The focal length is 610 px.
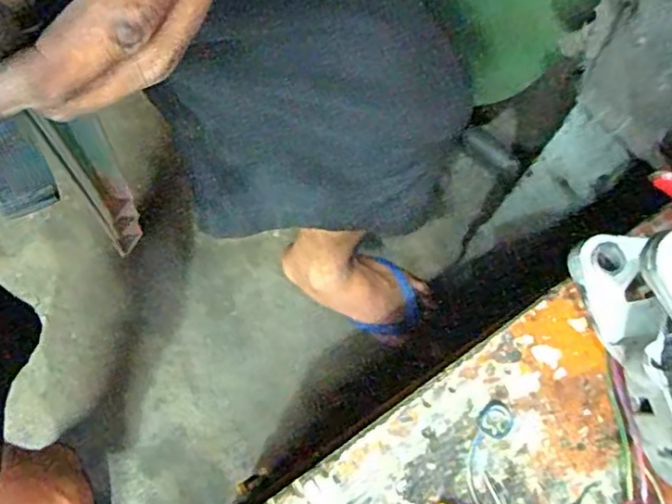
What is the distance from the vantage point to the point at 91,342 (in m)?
0.817

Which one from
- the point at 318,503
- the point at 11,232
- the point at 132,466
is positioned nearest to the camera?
the point at 318,503

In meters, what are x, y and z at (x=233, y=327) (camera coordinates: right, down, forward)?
(-0.147, 0.107, 0.854)

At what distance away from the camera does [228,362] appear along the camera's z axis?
2.737 feet

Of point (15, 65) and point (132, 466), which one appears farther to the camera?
point (132, 466)

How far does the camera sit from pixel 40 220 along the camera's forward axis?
859 millimetres

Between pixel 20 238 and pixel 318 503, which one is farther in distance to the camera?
pixel 20 238

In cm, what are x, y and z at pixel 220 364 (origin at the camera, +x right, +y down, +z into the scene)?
(-16.2, 15.6, 83.1)

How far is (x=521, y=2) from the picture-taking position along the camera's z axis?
2.435ft

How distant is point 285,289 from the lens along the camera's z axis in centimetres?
88.1

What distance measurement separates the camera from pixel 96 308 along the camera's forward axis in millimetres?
835

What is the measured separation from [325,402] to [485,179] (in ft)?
1.448

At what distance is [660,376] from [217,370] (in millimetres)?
631

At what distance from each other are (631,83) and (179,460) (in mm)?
649

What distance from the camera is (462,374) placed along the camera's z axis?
1.139 feet

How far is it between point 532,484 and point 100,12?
0.992ft

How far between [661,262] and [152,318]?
2.311 ft

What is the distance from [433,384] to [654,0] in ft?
1.019

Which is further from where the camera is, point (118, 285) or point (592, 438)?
point (118, 285)

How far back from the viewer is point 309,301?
0.876 m

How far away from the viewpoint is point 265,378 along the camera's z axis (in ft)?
2.744

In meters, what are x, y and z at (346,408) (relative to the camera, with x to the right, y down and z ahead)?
(0.011, 0.212, 0.829)

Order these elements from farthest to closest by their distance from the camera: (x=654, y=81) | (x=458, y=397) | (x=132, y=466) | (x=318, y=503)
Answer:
(x=132, y=466) → (x=654, y=81) → (x=458, y=397) → (x=318, y=503)
